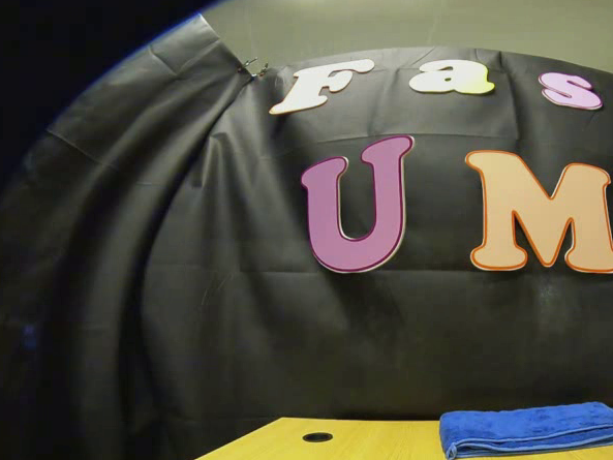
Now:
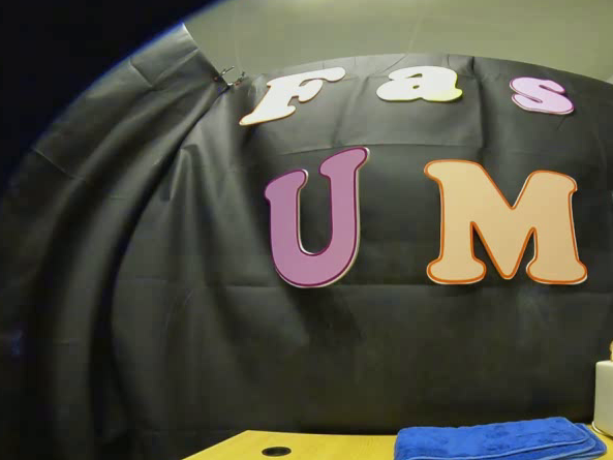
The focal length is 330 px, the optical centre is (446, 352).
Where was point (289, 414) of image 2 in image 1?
[328, 399]
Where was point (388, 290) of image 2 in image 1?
[430, 276]
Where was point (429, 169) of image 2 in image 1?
[470, 158]
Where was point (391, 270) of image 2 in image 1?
[434, 256]
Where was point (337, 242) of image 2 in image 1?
[381, 228]
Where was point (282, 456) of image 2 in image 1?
[325, 442]
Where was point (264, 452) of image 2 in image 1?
[304, 438]
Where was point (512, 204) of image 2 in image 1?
[550, 194]
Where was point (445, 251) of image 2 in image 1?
[487, 239]
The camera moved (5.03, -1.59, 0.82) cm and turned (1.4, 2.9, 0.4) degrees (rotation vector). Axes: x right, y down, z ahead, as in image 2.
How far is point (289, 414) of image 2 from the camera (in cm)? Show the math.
In image 1: (328, 399)
Lens distortion: too large to triangulate
Estimated depth ~ 62.8 cm
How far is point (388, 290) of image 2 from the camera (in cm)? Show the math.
In image 1: (430, 276)
Lens distortion: too large to triangulate
Estimated depth ~ 62.4 cm
